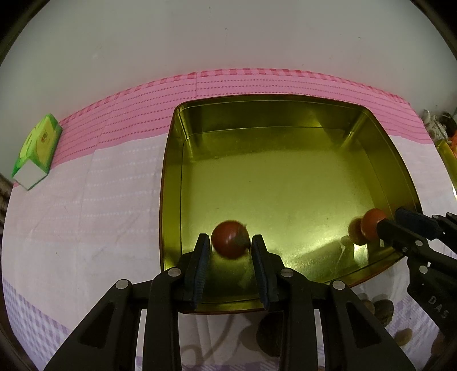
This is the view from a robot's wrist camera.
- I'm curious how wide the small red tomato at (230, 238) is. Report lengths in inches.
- About 1.0 inches
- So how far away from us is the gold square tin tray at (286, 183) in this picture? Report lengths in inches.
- About 6.5 inches
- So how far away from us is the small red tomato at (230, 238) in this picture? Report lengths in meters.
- About 0.106 meters
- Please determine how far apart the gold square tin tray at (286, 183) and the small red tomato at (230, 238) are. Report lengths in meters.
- About 0.089 meters
